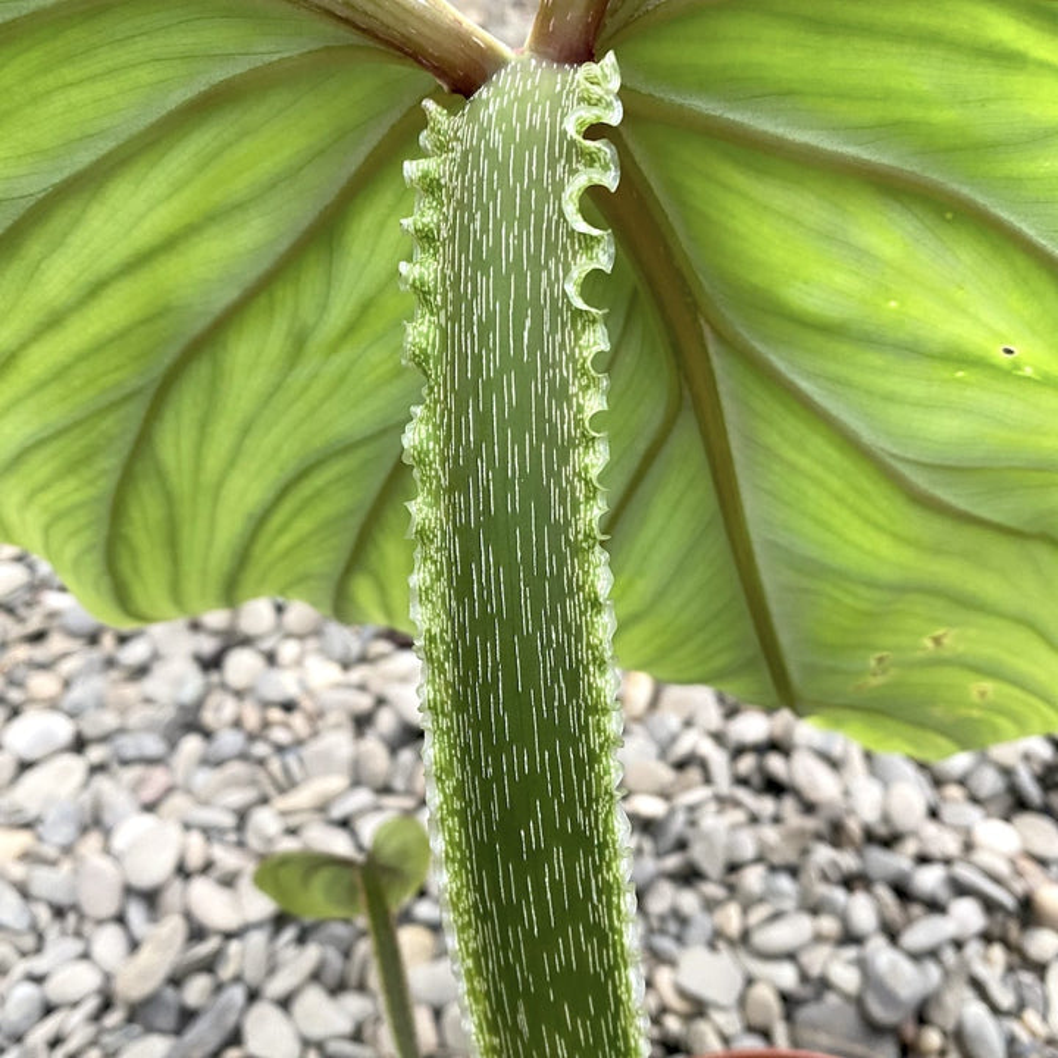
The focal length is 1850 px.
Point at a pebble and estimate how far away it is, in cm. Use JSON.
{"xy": [152, 960], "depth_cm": 51.3}
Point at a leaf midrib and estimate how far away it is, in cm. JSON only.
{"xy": [698, 379], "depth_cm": 35.3}
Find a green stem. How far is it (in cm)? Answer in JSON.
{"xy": [388, 964], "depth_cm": 39.7}
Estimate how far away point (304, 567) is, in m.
0.41
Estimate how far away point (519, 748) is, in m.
0.24
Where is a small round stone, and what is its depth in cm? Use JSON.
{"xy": [891, 986], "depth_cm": 49.3}
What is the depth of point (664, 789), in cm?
55.5
